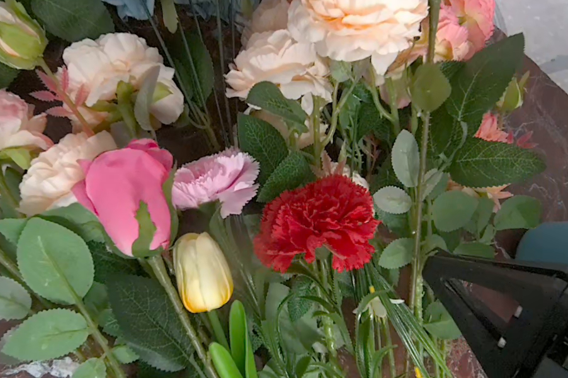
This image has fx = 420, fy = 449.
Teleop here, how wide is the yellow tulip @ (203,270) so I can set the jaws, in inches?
It's about 1.2 inches across.
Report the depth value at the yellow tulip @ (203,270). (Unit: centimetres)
Its depth is about 23.7 centimetres.
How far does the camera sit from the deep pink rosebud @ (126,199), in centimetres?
Roughly 22.1 centimetres from the viewpoint.
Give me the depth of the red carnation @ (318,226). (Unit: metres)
It's 0.232 metres away.
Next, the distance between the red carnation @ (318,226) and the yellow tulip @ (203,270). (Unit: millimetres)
The distance is about 68 millimetres.
